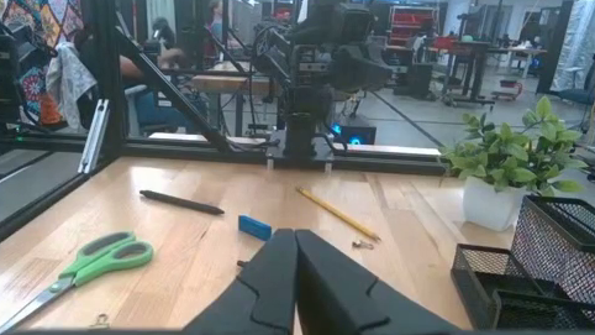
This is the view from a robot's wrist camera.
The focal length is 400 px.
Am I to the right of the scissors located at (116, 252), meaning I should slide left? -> Yes
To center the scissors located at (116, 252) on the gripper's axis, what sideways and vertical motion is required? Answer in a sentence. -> The in-plane displacement from the gripper axis to the scissors located at (116, 252) amounts to 16.6 cm to the left and 16.5 cm down.
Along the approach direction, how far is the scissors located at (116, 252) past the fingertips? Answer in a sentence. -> Along the tool axis, the scissors located at (116, 252) sits beyond the tool tip by 28.4 cm.
